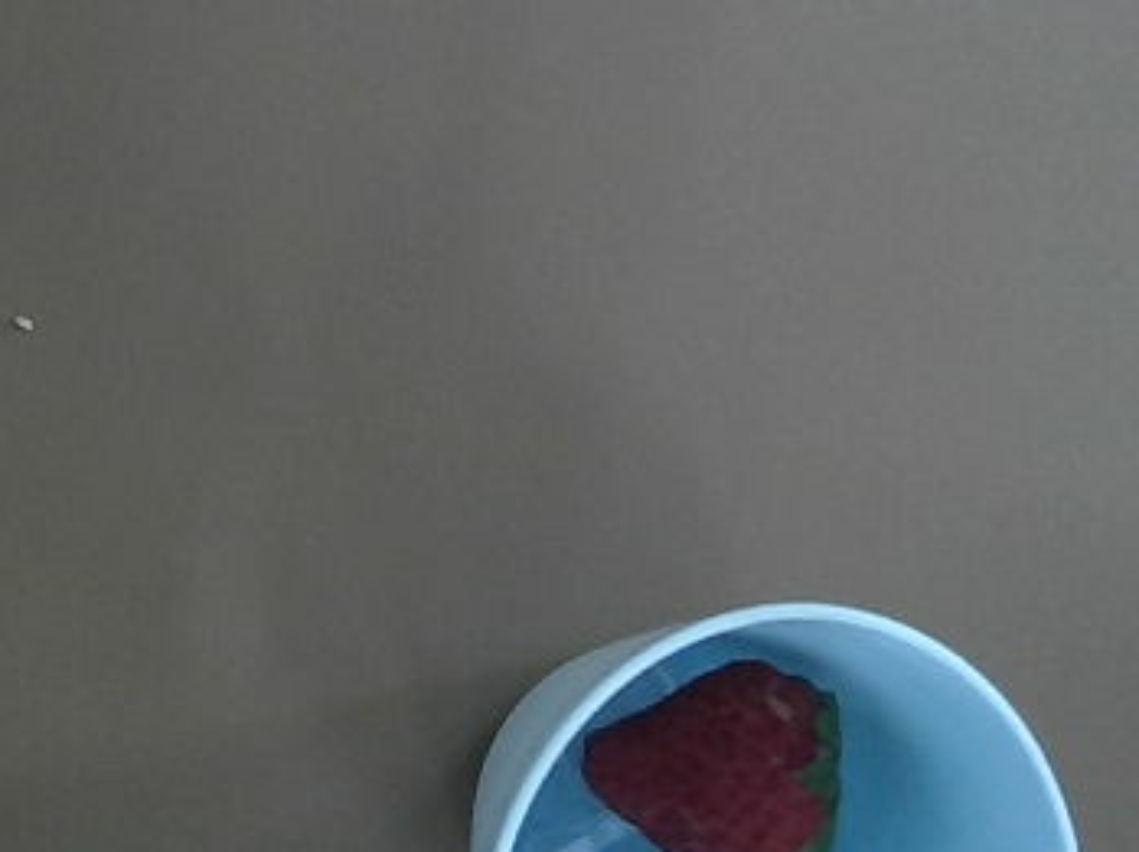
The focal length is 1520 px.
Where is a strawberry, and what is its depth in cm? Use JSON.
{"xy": [726, 772], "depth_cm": 23.3}
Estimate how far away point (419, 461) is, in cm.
26.0
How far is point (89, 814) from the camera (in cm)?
24.0
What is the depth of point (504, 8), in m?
0.27
